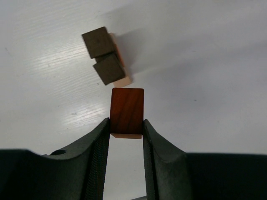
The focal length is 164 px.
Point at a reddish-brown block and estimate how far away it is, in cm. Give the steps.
Location: (127, 109)
Edges: (126, 133), (127, 88)
Size in the image = √((127 − 126)² + (133 − 88)²) = 45 px
Physical size ≈ 4.1 cm
Distance from the camera = focal length × physical size / size in the image = 164 × 4.1 / 45 = 14.9 cm
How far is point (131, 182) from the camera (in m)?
0.36
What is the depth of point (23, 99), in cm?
30.4
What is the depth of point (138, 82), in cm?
29.7
